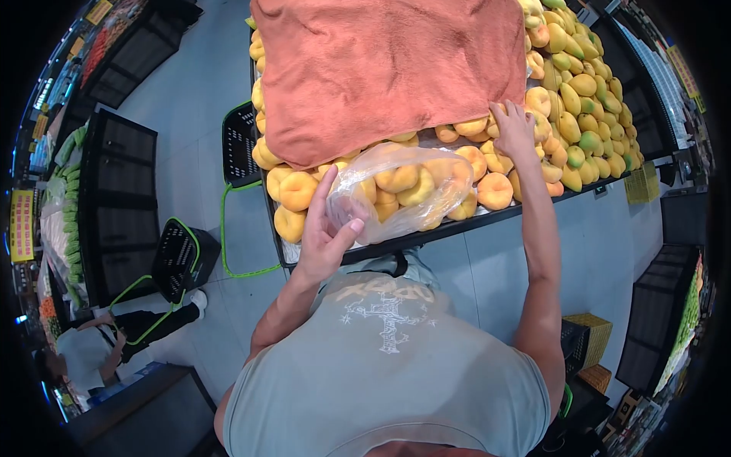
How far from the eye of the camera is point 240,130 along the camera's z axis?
1.193 meters

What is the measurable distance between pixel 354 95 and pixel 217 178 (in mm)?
1723

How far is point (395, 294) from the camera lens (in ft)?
1.094

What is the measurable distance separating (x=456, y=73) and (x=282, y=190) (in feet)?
1.368

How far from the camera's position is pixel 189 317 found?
1.423 metres

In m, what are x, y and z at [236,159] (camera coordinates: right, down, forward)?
(-0.742, -0.398, 1.162)

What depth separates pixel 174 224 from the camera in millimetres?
1147

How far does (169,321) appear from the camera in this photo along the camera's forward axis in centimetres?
133.6

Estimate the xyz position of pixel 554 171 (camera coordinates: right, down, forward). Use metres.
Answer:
(0.460, -0.139, 0.420)

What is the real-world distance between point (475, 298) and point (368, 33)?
153.0 cm

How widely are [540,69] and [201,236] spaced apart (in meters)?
1.937

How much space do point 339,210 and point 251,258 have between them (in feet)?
4.981

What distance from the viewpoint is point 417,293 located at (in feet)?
1.156

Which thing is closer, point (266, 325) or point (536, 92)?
point (266, 325)

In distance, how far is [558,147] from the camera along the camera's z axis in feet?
1.255

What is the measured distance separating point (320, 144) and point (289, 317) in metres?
0.290

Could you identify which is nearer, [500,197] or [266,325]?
[266,325]

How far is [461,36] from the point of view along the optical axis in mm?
295

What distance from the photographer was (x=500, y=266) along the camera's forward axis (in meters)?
1.369

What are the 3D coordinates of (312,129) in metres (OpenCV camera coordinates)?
(-0.093, -0.174, 0.379)
